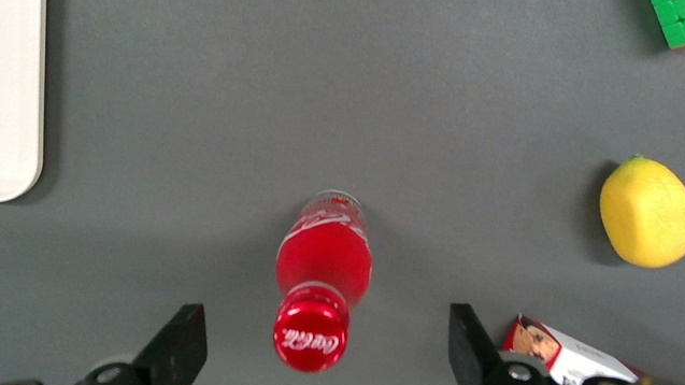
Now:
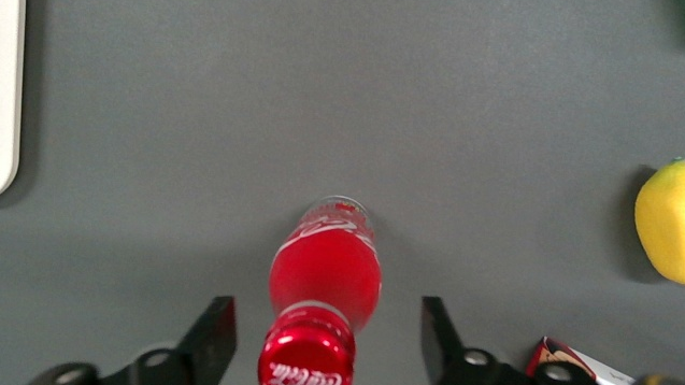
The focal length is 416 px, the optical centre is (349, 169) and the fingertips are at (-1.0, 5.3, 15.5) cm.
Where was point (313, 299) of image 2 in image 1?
[315, 280]
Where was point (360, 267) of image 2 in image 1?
[354, 254]
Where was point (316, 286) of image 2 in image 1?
[317, 270]
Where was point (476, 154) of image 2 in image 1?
[458, 151]
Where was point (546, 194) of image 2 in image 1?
[521, 187]
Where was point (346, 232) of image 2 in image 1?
[341, 225]
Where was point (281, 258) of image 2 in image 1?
[285, 247]
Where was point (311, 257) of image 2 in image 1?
[312, 246]
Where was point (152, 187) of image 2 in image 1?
[164, 184]
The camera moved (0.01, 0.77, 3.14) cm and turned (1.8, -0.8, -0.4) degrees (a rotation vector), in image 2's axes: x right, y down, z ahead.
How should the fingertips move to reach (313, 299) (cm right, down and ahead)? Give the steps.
In image 1: (315, 280)
Lens distortion: small
Without the rotation = (315, 280) rotated by (-1.8, 0.8, 0.4) degrees = (320, 294)
Parallax in x = 320 − 313 = 7 px, too small to triangulate
Depth by eye ≈ 14.6 cm
Right of the camera = (x − centre x) × depth / focal length = (313 − 349) × 14.6 / 416 = -1.3 cm
Down from the camera = (y − centre y) × depth / focal length = (299 − 169) × 14.6 / 416 = 4.6 cm
From the fingertips = (right, down, depth) − fingertips = (-1.3, 4.6, 14.6) − (-1.0, 5.3, 15.5) = (-0.3, -0.7, -0.9) cm
Between the fingers? yes
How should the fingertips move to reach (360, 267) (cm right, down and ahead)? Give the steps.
In image 1: (354, 254)
Lens distortion: small
Without the rotation = (354, 254) rotated by (-1.8, 0.8, 0.4) degrees = (359, 268)
Parallax in x = 359 − 360 = -1 px, too small to triangulate
Depth by eye ≈ 17.8 cm
Right of the camera = (x − centre x) × depth / focal length = (360 − 349) × 17.8 / 416 = 0.5 cm
Down from the camera = (y − centre y) × depth / focal length = (267 − 169) × 17.8 / 416 = 4.2 cm
From the fingertips = (right, down, depth) − fingertips = (0.5, 4.2, 17.8) − (-1.0, 5.3, 15.5) = (1.5, -1.1, 2.3) cm
Between the fingers? no
